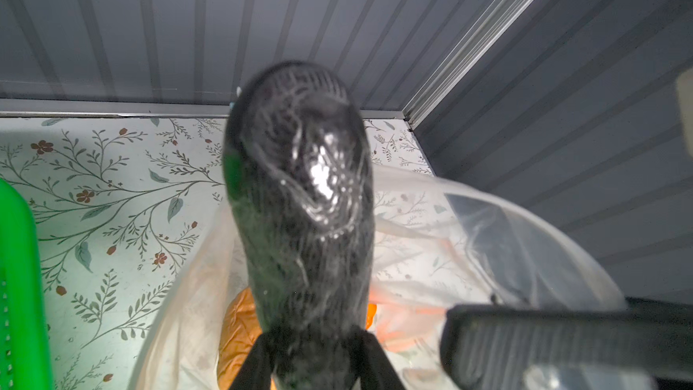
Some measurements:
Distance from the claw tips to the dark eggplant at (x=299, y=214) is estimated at five centimetres.
